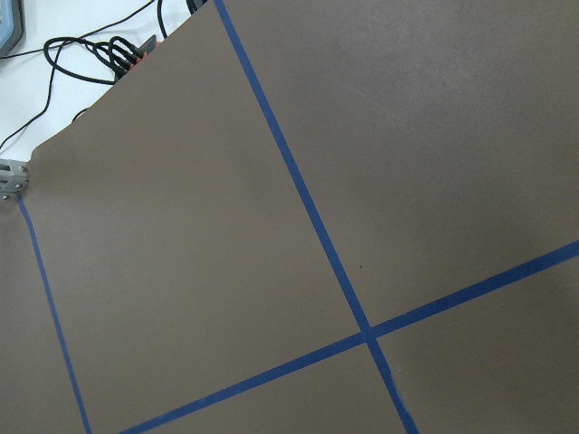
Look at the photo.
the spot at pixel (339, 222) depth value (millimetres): 391
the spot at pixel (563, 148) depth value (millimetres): 315
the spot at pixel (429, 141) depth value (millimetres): 359
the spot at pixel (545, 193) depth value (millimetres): 319
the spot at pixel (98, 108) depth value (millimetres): 547
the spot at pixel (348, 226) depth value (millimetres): 387
